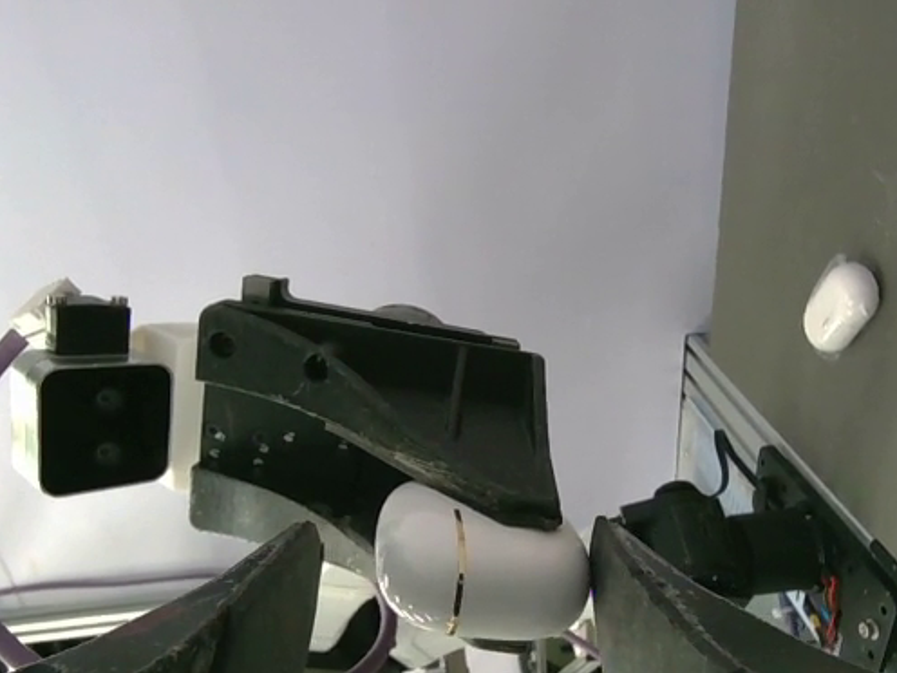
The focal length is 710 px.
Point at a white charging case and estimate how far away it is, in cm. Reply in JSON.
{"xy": [845, 295], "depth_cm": 43.3}
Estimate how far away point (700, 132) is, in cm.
65.7
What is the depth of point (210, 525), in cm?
22.0
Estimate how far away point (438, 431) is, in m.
0.17
